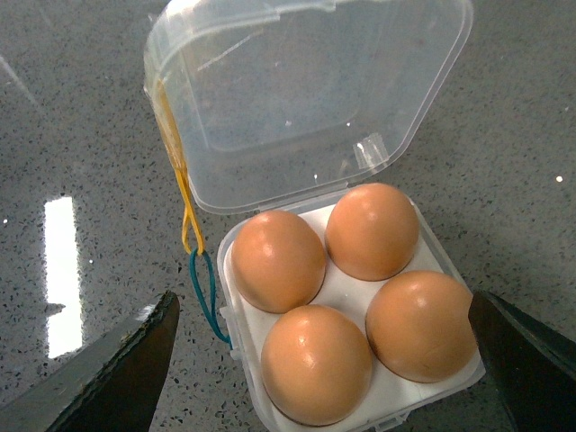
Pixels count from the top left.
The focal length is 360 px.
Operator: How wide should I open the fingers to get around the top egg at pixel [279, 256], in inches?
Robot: Around 1.6 in across.
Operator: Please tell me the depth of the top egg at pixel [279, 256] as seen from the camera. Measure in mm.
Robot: About 142 mm.
